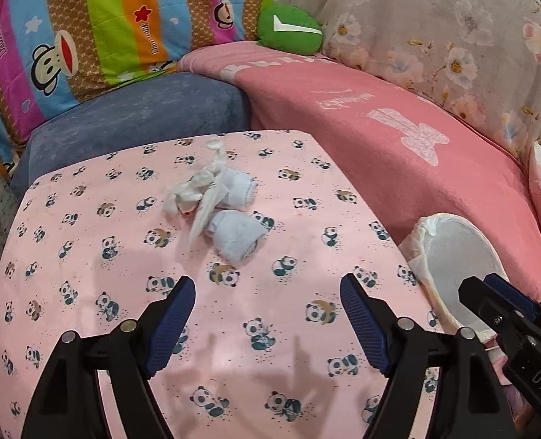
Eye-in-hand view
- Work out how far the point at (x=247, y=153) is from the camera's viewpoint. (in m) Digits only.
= 0.40
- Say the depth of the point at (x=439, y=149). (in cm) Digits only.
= 46
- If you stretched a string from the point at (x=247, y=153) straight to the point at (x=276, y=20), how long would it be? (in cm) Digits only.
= 97
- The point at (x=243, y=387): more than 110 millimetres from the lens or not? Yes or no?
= Yes
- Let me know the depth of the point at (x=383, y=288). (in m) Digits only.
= 0.26
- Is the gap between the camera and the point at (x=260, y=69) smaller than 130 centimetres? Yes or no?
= Yes
